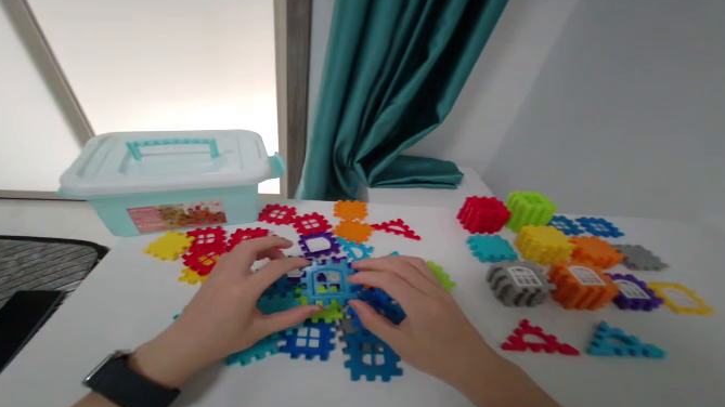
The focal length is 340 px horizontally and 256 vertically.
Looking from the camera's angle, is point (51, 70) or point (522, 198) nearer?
point (522, 198)

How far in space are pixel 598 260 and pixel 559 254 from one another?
49mm

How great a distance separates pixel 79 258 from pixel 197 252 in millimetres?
365

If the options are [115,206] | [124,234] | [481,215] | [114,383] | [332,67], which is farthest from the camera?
[332,67]

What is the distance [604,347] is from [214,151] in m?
0.537

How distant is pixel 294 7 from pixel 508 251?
2.825 ft

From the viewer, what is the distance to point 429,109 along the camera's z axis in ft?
2.951

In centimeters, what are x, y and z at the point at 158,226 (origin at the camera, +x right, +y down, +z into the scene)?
(-27.8, 4.1, 43.8)

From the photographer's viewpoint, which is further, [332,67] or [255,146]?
[332,67]

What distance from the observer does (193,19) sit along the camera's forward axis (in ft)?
3.277

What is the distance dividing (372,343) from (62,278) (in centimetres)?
57.5

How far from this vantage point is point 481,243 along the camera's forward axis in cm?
51.0

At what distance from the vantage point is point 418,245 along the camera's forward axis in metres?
0.502

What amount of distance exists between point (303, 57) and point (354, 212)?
0.657 metres

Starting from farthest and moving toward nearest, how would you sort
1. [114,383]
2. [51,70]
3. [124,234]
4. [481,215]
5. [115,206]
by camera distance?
[51,70] → [481,215] → [124,234] → [115,206] → [114,383]

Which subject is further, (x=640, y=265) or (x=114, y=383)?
(x=640, y=265)

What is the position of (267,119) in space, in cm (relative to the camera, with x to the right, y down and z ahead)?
(-35.7, -42.2, 119.4)

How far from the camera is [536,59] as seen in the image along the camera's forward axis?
0.959m

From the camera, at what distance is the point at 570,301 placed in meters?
0.443

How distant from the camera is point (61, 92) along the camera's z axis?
956mm

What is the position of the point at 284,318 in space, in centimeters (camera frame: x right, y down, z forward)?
(-7.1, 13.5, 31.5)

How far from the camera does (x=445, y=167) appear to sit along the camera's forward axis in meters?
1.184

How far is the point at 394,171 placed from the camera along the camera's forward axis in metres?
1.142
